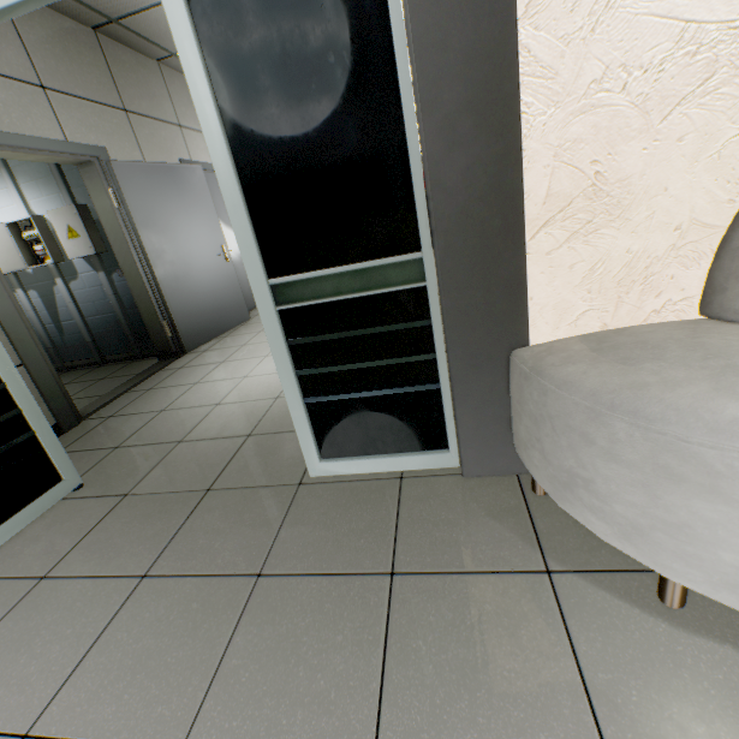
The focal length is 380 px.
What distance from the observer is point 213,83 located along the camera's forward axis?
1.30 metres

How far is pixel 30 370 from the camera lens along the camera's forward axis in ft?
9.28

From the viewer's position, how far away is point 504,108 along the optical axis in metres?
1.13

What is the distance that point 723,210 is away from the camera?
3.90 feet

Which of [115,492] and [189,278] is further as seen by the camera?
[189,278]

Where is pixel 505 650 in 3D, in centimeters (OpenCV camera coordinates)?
(37, 76, 104)

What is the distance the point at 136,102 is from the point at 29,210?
66.1 inches

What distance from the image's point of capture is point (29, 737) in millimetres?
1065

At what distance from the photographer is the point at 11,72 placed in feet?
9.79

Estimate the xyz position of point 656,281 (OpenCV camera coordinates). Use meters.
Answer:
(0.96, -0.29, 1.29)

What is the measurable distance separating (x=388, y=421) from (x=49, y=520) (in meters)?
1.85

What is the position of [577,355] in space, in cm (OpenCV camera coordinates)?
(63, -4, 117)

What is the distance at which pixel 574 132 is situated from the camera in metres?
1.16

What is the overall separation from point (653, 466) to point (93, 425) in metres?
3.61

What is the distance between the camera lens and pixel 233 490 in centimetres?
192

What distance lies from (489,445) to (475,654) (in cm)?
75

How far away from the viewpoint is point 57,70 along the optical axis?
11.1 ft

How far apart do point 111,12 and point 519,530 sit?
541 cm

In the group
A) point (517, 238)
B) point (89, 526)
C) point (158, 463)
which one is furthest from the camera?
point (158, 463)

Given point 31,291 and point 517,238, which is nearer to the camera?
point 517,238

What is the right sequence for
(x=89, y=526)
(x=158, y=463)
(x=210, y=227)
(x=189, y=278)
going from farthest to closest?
(x=210, y=227)
(x=189, y=278)
(x=158, y=463)
(x=89, y=526)

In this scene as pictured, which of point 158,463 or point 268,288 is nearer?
point 268,288

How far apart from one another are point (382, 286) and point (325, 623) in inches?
46.0
